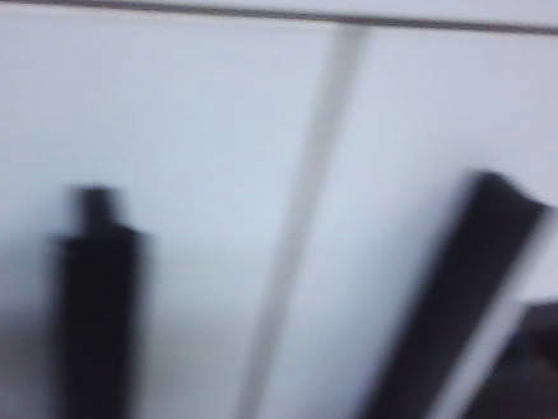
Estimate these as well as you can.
Tell me which of the spot at 522,12 and the spot at 168,13 is more distant from the lens.
The spot at 522,12.

How far does the spot at 352,99 lie from the point of view of this shot?
Roughly 11.7 cm.

Tell me the distance from the camera to the spot at 41,246.
Roughly 11.2 cm.

